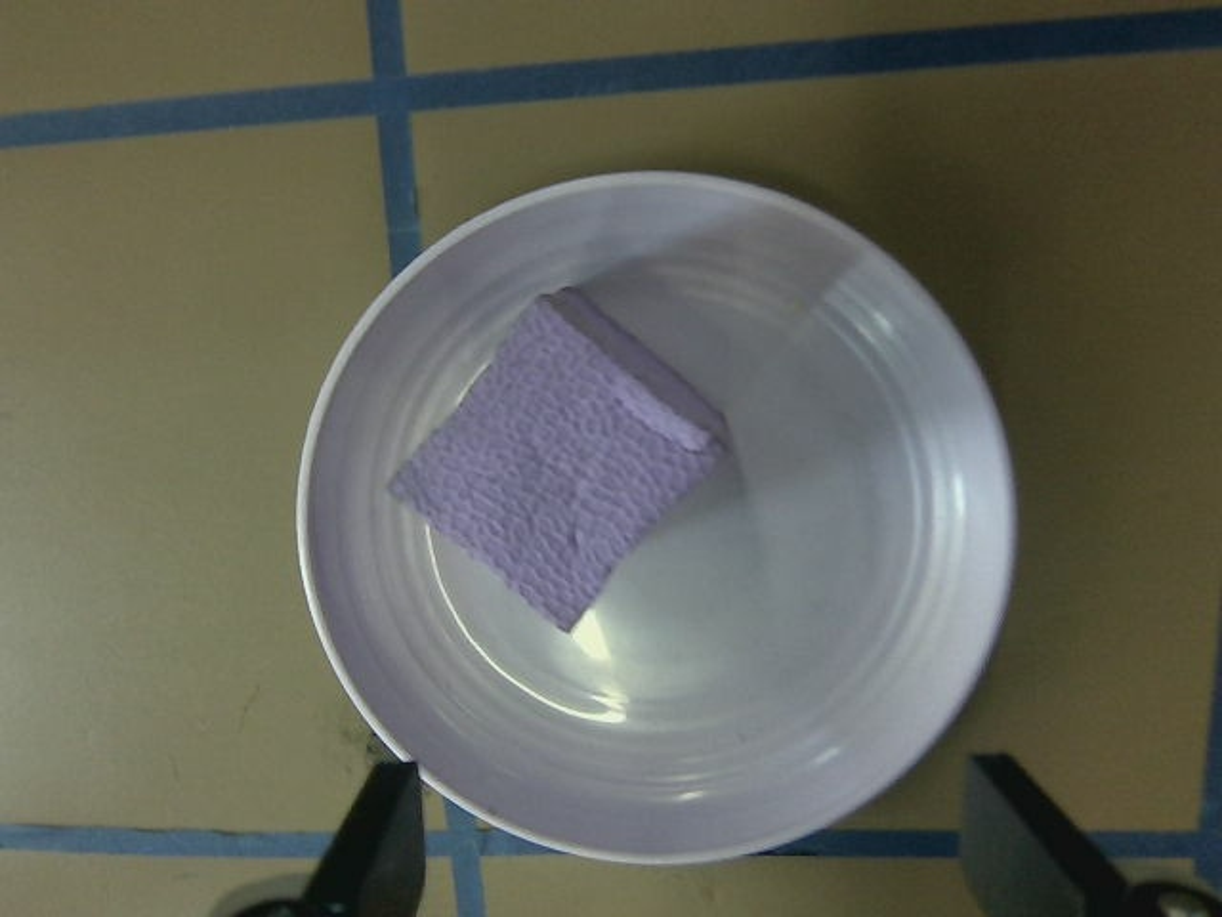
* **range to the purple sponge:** 24.3 centimetres.
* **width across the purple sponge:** 6.3 centimetres.
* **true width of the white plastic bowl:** 19.7 centimetres.
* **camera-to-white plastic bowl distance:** 26.7 centimetres.
